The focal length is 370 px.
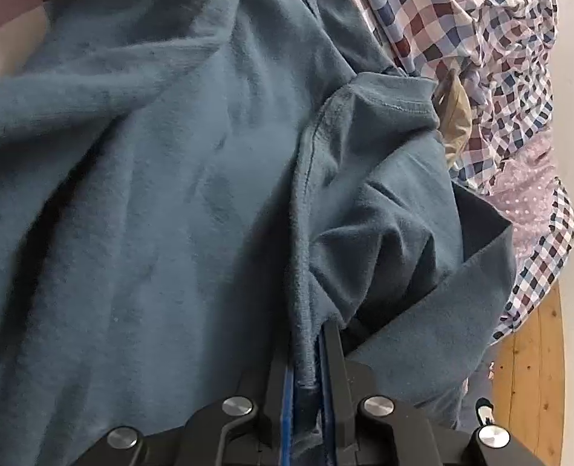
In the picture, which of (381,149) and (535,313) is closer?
(381,149)

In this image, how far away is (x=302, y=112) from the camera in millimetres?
171

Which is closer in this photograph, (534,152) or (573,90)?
(534,152)

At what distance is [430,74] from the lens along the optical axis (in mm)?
440

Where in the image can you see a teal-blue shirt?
(141,158)

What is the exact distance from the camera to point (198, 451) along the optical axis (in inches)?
2.34

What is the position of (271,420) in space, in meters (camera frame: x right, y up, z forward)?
(-0.003, -0.038, 0.070)

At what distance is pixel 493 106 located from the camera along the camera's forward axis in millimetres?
636

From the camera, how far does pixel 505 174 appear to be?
71.9 centimetres

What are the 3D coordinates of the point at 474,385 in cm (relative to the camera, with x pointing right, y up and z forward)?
(48.9, -40.0, 83.0)

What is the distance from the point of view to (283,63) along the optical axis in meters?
0.16

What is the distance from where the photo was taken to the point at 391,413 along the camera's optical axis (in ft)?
0.23

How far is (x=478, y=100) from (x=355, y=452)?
0.59 metres

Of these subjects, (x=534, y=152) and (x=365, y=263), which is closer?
(x=365, y=263)

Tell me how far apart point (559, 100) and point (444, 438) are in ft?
4.42

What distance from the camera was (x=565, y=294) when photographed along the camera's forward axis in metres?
1.12

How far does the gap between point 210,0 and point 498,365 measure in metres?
1.31

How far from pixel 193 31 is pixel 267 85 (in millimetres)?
88
